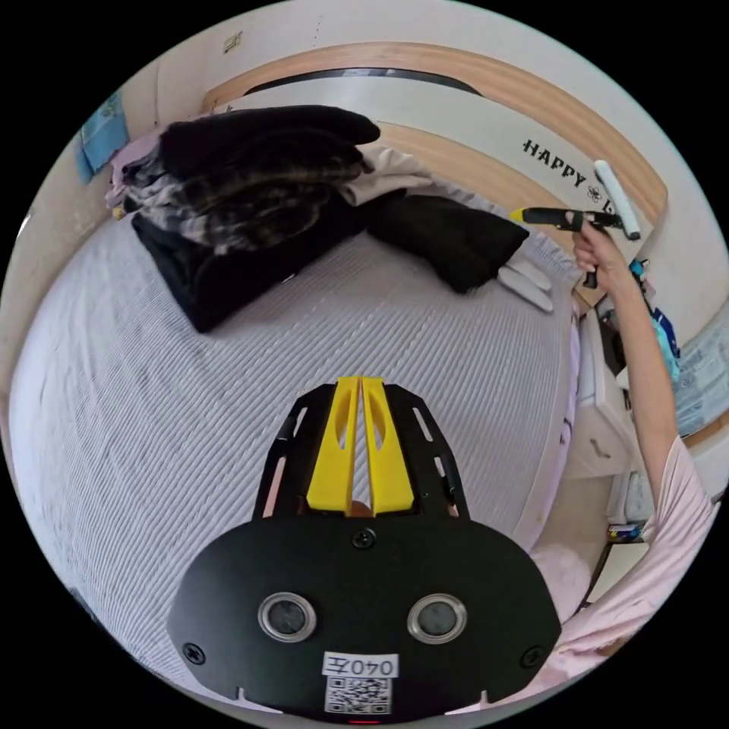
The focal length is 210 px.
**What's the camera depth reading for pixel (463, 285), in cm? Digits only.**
30.2

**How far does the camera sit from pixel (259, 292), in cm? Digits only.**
25.4

